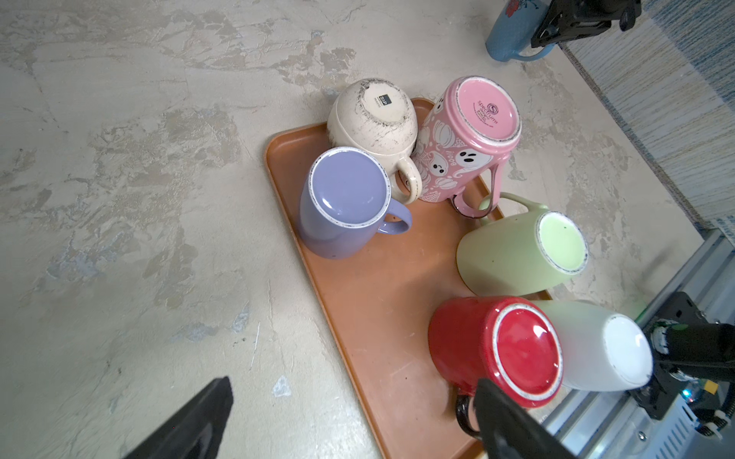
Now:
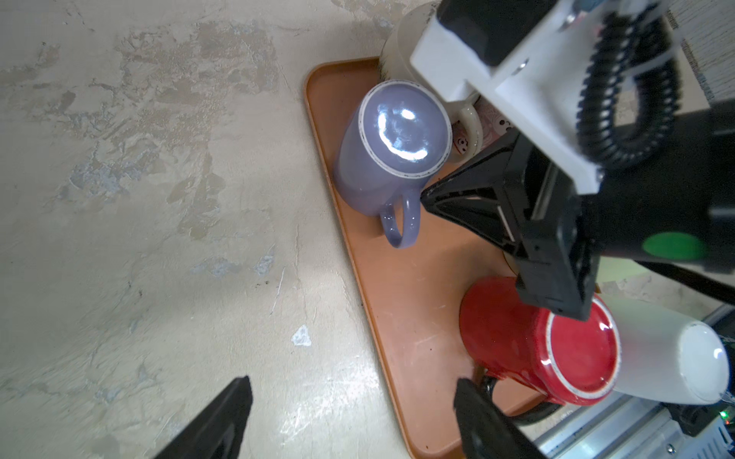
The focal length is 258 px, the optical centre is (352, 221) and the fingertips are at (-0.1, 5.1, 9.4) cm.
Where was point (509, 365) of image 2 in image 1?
[473, 381]
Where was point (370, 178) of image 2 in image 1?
[328, 228]
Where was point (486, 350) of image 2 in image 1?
[453, 370]
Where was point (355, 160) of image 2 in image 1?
[313, 217]
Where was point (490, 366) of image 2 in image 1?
[460, 385]
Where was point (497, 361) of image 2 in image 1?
[463, 379]
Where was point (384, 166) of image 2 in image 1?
[335, 221]
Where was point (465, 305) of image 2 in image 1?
[432, 329]
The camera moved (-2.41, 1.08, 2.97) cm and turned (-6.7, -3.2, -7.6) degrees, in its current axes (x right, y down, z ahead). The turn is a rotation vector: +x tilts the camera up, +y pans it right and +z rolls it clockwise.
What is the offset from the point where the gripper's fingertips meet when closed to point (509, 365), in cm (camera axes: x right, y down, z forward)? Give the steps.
In image 1: (473, 381)
Lens distortion: small
Corrected for the turn = (473, 381) rotated by (6.7, 3.2, 7.6) degrees = (463, 360)
Shift in x = 463 - 509 = -46 px
Pixels from centre = 463 - 352 = 111 px
Depth = (focal length * move right - pixels from centre * move ahead) / shift = (258 * (-2.41) - 111 * 2.97) / (-46) = (-621.78 - 329.67) / (-46) = -951.45 / (-46) = 20.7 cm
Right of the camera: about 12.7 cm
Down from the camera: about 10.8 cm
From the fingertips = (right, down, depth) - fingertips = (12.7, 10.8, 20.7) - (-0.1, 5.1, 9.4) = (12.8, 5.7, 11.3) cm
Between the fingers? no
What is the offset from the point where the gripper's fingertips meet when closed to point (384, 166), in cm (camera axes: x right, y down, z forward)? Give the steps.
In image 1: (335, 221)
Lens distortion: small
Corrected for the turn = (335, 221) rotated by (6.7, 3.2, 7.6) degrees = (351, 189)
Shift in x = 351 - 384 = -33 px
Pixels from centre = 351 - 352 = -1 px
Depth = (focal length * move right - pixels from centre * move ahead) / shift = (258 * (-2.41) - (-1) * 2.97) / (-33) = (-621.78 - (-2.97)) / (-33) = -618.81 / (-33) = 18.8 cm
Right of the camera: about 2.3 cm
Down from the camera: about -3.8 cm
From the fingertips = (right, down, depth) - fingertips = (2.3, -3.8, 18.8) - (-0.1, 5.1, 9.4) = (2.4, -8.9, 9.4) cm
Between the fingers? no
